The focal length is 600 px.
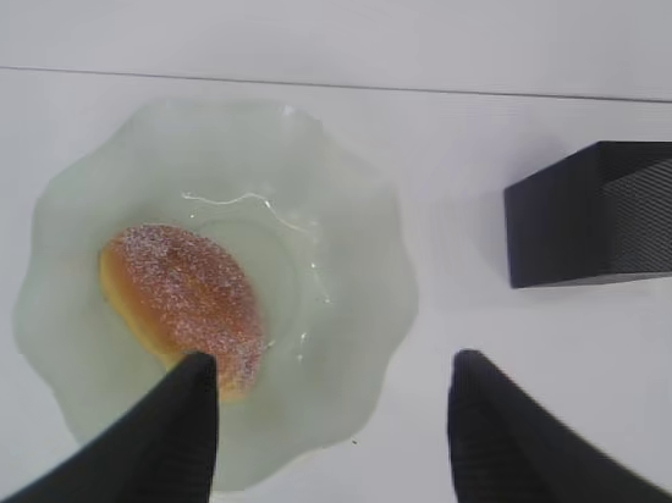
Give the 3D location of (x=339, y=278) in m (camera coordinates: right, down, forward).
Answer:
(0.002, 0.017, 0.382)

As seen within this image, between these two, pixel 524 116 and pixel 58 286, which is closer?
pixel 58 286

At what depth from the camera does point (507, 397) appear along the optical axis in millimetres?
99

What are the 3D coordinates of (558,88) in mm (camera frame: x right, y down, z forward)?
(164, -120, 446)

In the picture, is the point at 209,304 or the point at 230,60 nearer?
the point at 209,304

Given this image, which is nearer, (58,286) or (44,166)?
(58,286)

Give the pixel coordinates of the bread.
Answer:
(182, 299)

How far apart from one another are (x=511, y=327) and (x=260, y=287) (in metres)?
0.173

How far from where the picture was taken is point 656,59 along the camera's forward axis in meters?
0.464

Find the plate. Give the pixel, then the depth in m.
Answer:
[347, 208], 0.371 m

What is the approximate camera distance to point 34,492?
0.073 m

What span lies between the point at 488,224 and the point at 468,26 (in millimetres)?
146

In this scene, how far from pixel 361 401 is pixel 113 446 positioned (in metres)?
0.271

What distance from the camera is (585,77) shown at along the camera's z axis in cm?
45.1

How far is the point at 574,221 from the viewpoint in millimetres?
338

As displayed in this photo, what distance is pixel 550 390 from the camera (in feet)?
1.361

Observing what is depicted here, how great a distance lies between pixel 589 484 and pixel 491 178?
1.211ft

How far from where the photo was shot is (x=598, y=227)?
31.8 centimetres

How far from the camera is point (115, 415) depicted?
0.329 meters
